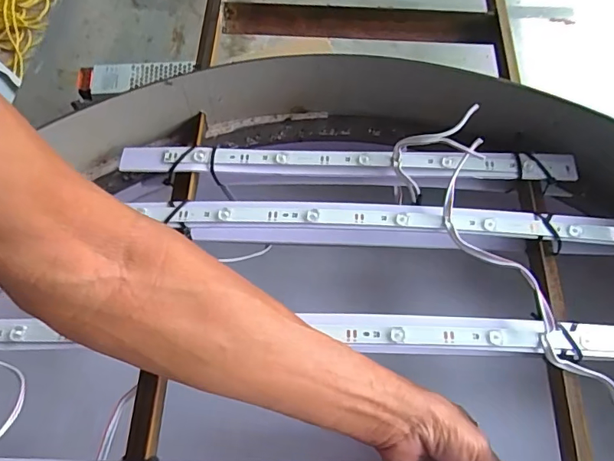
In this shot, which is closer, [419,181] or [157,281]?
[157,281]

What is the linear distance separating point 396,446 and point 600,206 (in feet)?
1.027

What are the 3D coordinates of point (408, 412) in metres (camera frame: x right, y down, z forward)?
(0.076, 0.136, 0.352)

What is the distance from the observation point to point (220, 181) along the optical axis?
44.9cm

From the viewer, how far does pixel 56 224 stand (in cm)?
22.3

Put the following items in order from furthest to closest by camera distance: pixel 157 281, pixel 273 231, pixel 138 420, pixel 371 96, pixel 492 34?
1. pixel 492 34
2. pixel 371 96
3. pixel 273 231
4. pixel 138 420
5. pixel 157 281

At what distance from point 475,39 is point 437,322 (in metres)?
0.363

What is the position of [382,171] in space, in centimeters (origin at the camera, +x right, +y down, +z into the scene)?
(7.0, -5.4, 43.7)

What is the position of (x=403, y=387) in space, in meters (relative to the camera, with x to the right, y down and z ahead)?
(0.074, 0.120, 0.359)

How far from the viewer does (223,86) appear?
0.457 meters

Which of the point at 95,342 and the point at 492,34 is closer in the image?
the point at 95,342

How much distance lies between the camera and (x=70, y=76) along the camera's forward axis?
0.594 meters

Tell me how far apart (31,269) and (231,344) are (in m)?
0.119

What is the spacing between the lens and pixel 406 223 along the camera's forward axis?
1.331 ft

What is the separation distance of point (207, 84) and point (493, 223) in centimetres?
29.3

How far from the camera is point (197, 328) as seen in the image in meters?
0.276

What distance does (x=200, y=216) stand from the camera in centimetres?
40.8

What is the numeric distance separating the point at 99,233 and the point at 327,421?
205 millimetres

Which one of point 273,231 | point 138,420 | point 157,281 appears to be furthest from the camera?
point 273,231

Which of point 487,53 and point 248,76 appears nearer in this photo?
point 248,76

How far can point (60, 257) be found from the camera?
231mm

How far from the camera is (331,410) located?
0.329m

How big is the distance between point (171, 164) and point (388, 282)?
30.5 centimetres
